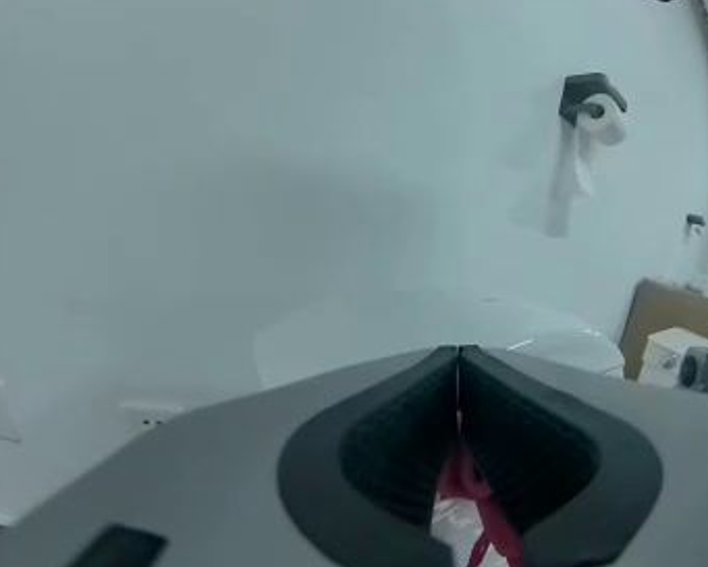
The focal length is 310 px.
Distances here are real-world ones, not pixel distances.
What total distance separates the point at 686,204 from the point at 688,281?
61.4 cm

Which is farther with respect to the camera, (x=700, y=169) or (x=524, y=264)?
(x=700, y=169)

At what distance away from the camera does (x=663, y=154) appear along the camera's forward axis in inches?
31.93

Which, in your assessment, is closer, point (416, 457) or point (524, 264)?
point (416, 457)

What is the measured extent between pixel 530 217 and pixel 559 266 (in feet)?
0.651

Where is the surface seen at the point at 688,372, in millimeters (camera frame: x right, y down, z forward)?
(162, 61, 108)

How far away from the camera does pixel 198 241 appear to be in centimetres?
36.7

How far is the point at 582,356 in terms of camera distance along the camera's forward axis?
0.262m

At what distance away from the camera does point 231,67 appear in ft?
1.002

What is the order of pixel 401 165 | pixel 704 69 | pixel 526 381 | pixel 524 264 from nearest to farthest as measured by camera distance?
pixel 526 381, pixel 401 165, pixel 524 264, pixel 704 69

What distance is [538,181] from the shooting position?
1.781 ft

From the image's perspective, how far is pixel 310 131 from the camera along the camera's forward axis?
36.4 cm

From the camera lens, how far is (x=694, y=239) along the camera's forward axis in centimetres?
140.0

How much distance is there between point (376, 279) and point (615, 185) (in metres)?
0.801

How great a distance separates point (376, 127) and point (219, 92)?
20.1cm

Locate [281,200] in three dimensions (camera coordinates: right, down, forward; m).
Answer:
(-0.090, -0.096, 0.384)

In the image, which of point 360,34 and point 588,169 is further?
point 588,169

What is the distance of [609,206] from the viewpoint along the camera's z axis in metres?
0.702

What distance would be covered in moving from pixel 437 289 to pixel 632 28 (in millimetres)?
1072

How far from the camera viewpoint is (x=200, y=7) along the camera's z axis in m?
0.265

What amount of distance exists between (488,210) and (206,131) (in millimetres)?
450

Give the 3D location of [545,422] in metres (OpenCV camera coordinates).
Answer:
(0.042, 0.036, 0.067)

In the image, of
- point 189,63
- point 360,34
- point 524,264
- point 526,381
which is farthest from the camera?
point 524,264
